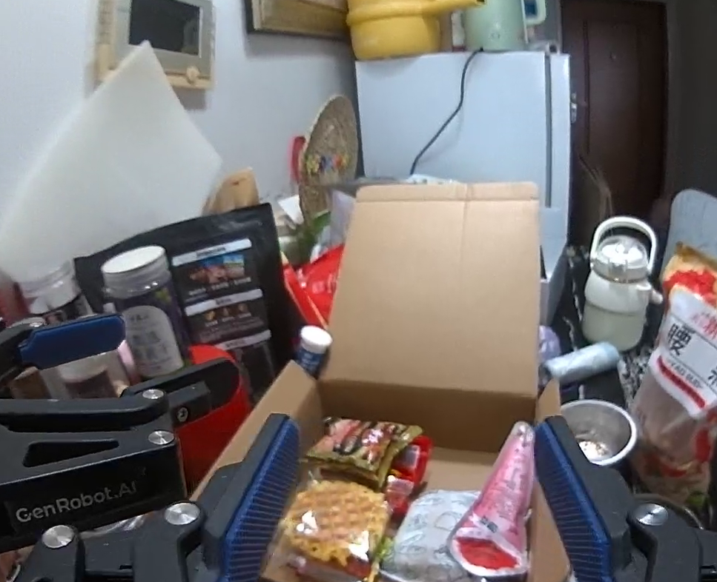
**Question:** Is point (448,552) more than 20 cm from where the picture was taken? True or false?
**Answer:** true

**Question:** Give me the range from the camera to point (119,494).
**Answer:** about 9.5 cm

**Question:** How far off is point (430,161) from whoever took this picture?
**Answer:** about 106.0 cm

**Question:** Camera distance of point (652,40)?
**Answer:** about 270.4 cm

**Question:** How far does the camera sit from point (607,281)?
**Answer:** about 56.6 cm

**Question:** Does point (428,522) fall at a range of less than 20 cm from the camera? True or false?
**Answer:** false

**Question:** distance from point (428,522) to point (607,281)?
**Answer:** about 42.0 cm

